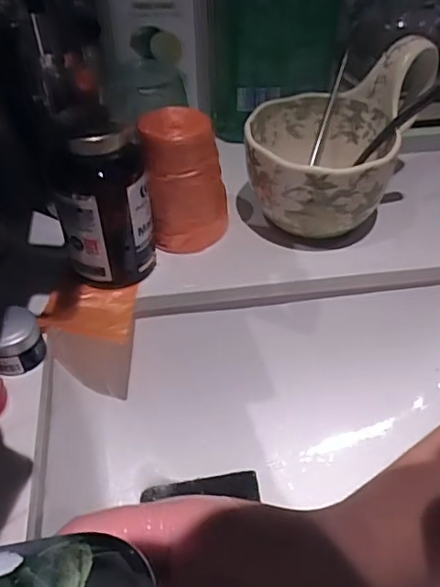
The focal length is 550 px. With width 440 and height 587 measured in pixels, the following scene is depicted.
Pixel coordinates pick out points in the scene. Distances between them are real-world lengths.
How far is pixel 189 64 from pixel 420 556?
424mm

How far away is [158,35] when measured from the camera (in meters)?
0.47

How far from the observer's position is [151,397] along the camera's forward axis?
430 millimetres

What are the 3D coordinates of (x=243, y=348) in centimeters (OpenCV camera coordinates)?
(1.9, 4.4, 43.3)

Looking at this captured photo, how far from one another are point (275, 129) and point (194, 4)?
118 mm

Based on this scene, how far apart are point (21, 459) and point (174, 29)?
14.13 inches

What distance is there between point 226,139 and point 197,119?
0.17m

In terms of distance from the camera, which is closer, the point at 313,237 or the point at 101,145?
the point at 101,145

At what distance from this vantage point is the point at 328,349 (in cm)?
44.0

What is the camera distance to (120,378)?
0.42 m

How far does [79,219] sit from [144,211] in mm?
44

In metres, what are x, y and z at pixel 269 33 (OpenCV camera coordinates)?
(0.042, -0.219, 0.479)

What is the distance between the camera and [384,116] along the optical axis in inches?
16.93

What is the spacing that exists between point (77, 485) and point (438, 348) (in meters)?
0.31

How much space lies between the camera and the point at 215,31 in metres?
0.47

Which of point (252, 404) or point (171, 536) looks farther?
point (252, 404)

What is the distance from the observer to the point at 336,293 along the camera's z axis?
425 millimetres

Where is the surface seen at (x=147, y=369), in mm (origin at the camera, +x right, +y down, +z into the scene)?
(-57, 59, 427)

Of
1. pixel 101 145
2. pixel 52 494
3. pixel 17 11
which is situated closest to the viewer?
pixel 101 145

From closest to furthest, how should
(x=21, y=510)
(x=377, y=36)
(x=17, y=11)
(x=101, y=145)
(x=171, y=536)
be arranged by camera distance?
(x=171, y=536), (x=21, y=510), (x=101, y=145), (x=17, y=11), (x=377, y=36)

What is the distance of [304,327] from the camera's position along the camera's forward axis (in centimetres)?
43.6

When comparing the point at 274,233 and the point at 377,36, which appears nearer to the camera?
the point at 274,233

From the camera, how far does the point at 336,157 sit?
467 millimetres
